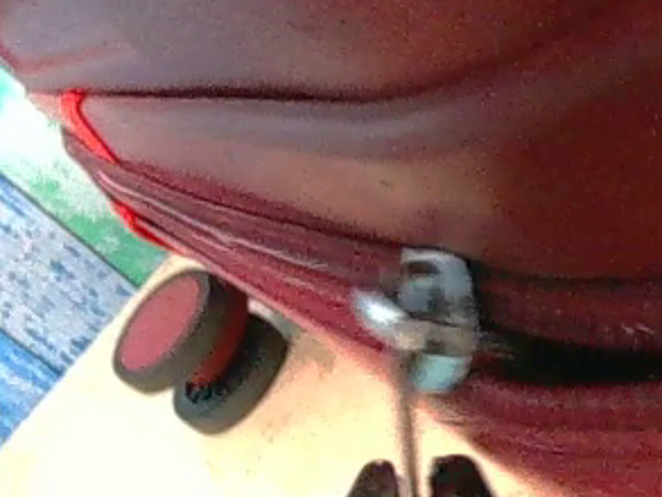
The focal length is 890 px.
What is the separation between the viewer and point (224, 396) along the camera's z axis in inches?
14.73

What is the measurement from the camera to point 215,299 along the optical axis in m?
0.377

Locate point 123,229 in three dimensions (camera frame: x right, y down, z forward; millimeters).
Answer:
(-148, -15, 652)

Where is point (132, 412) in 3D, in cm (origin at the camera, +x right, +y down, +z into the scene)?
(-10.0, 8.3, 46.6)

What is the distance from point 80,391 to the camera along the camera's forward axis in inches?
21.50

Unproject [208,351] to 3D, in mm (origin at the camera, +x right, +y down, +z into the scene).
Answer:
(-50, 42, 374)

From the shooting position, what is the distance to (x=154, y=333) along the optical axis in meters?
0.389

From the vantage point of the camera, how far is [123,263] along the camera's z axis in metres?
0.659

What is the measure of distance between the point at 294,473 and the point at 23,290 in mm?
378

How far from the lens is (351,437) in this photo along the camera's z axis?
1.013 ft

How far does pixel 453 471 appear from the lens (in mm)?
86

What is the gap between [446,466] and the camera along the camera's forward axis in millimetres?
87

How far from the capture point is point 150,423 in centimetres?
44.1
